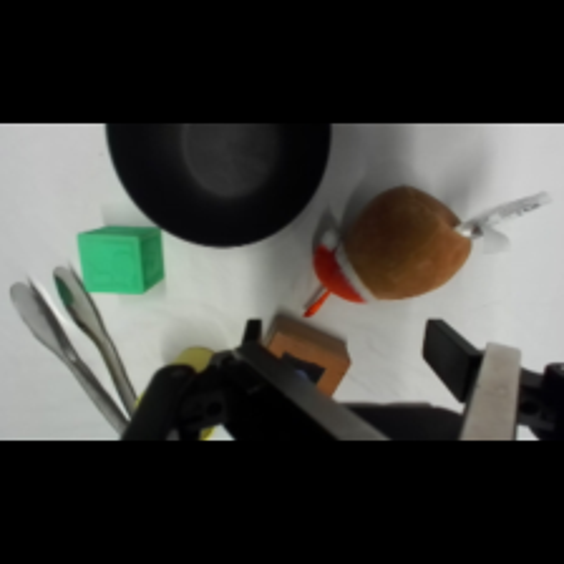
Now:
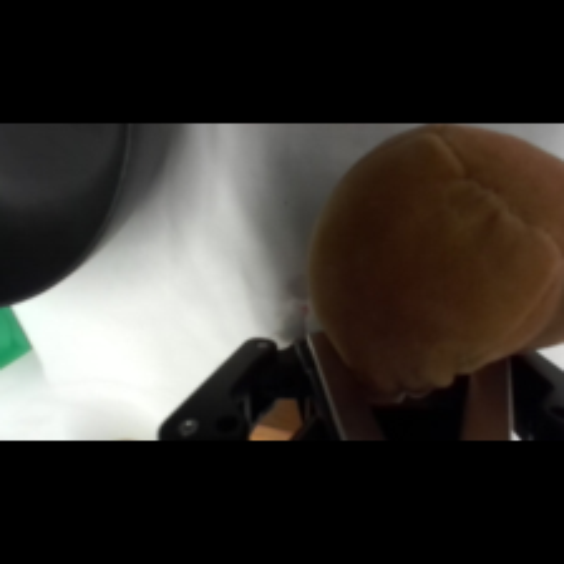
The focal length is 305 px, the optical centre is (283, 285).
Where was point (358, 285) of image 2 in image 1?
[376, 268]
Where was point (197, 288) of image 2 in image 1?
[279, 260]
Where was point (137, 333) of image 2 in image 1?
[235, 279]
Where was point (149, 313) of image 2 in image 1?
[247, 269]
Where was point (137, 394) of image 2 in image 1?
[221, 315]
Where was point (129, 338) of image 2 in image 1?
[229, 281]
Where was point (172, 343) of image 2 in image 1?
[254, 288]
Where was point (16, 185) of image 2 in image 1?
[202, 186]
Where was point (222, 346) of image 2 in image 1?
[282, 295]
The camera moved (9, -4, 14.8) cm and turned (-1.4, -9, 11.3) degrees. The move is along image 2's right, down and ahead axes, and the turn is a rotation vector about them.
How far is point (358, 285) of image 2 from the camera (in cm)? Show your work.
Match in image 1: (376, 268)
Lens distortion: small
Without the rotation = (376, 268) rotated by (1.4, 9, -11.3) degrees = (425, 235)
Shift in x = 425 - 358 = 67 px
Pixels from centre = 425 - 283 = 142 px
Depth = (focal length × move right - pixels from centre × move ahead) / shift = (305 × 9 - 142 × 14.8) / 67 = (2745 - 2101.6) / 67 = 643.4 / 67 = 9.6 cm
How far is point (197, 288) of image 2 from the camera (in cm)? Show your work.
Match in image 1: (279, 260)
Lens distortion: small
Without the rotation = (279, 260) rotated by (1.4, 9, -11.3) degrees = (321, 249)
Shift in x = 321 - 197 = 124 px
Pixels from centre = 321 - 283 = 38 px
Depth = (focal length × move right - pixels from centre × move ahead) / shift = (305 × 9 - 38 × 14.8) / 124 = (2745 - 562.4) / 124 = 2182.6 / 124 = 17.6 cm
